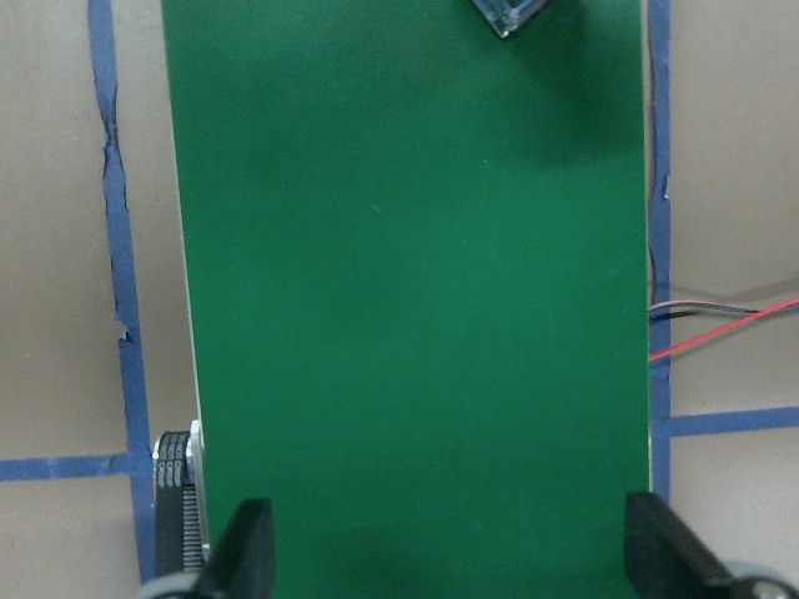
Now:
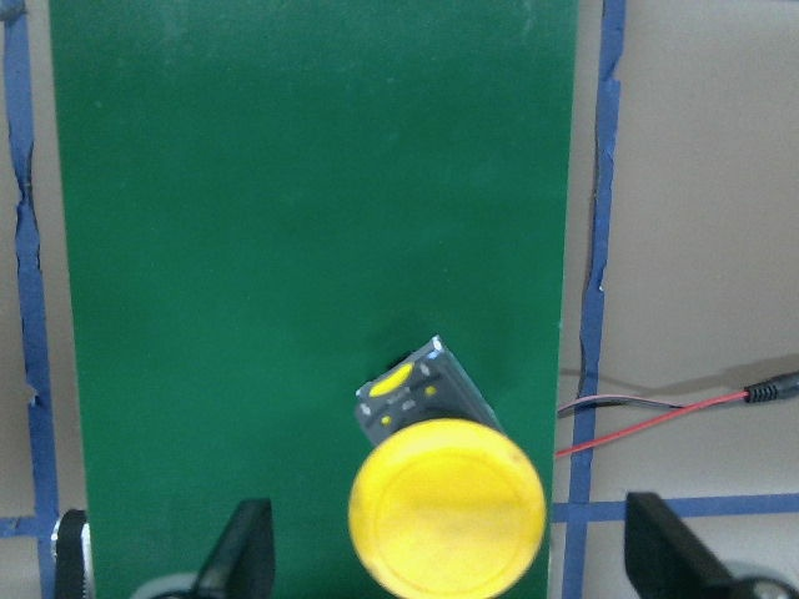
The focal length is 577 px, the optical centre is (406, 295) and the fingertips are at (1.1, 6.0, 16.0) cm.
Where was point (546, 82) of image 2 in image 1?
out of view
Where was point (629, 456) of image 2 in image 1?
[708, 365]
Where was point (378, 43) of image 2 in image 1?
out of view
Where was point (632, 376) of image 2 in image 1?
[705, 284]
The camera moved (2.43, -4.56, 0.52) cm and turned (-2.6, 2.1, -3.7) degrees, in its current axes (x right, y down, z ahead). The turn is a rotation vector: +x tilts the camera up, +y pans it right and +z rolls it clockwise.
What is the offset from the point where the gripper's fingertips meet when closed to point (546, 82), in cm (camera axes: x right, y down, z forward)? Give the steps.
In image 1: out of view, so can't triangulate
Depth by eye ≈ 17.1 cm
Right of the camera = (x − centre x) × depth / focal length = (546 − 406) × 17.1 / 577 = 4.1 cm
Down from the camera = (y − centre y) × depth / focal length = (82 − 295) × 17.1 / 577 = -6.3 cm
Offset = (right, down, depth) − fingertips = (4.1, -6.3, 17.1) − (1.1, 6.0, 16.0) = (3.0, -12.3, 1.1) cm
Between the fingers? no
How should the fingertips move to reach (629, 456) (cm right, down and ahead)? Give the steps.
In image 1: (708, 365)
Lens distortion: small
Without the rotation = (708, 365) rotated by (2.6, -2.1, 3.7) degrees = (676, 356)
Disparity in y = 356 − 456 = -100 px
Pixels from centre = 356 − 295 = 61 px
Depth = (focal length × move down − pixels from centre × move ahead) / disparity = (577 × (-4.56) − 61 × 0.52) / (-100) = (-2631.12 − 31.72) / (-100) = -2662.84 / (-100) = 26.6 cm
Right of the camera = (x − centre x) × depth / focal length = (629 − 406) × 26.6 / 577 = 10.3 cm
Down from the camera = (y − centre y) × depth / focal length = (456 − 295) × 26.6 / 577 = 7.4 cm
Offset = (right, down, depth) − fingertips = (10.3, 7.4, 26.6) − (1.1, 6.0, 16.0) = (9.2, 1.4, 10.6) cm
Between the fingers? no
